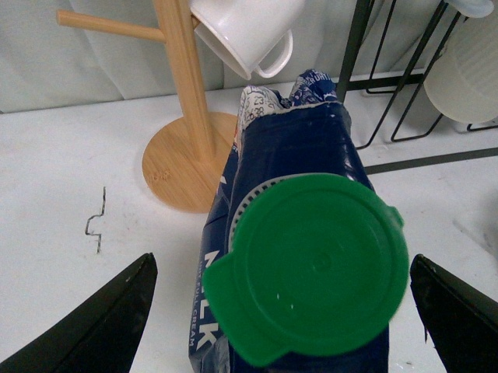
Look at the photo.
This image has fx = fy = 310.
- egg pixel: Not found.
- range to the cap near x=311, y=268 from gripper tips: 2 inches.
